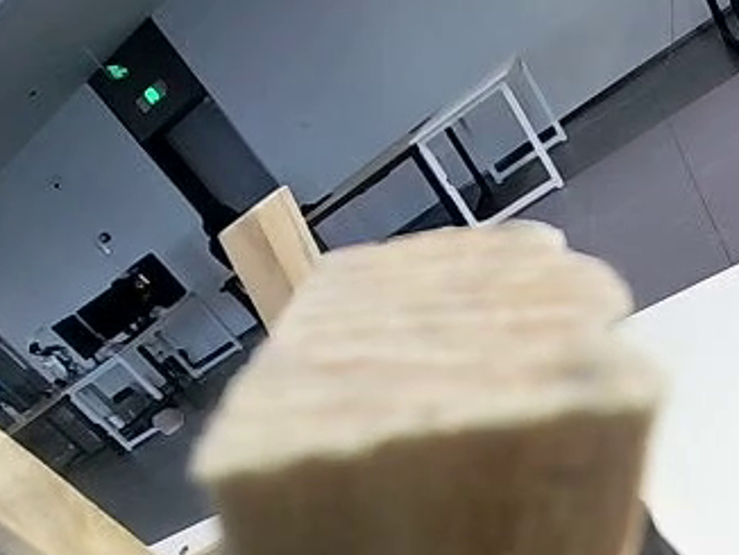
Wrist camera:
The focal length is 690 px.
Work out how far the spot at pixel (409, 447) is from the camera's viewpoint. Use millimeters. 48 mm
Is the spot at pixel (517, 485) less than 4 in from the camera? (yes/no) yes
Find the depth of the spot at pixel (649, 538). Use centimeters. 7.0 cm
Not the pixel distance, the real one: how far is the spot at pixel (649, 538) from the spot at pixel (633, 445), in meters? 0.029 m
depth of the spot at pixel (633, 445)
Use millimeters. 49 mm
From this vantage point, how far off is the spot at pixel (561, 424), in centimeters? 4.8 cm
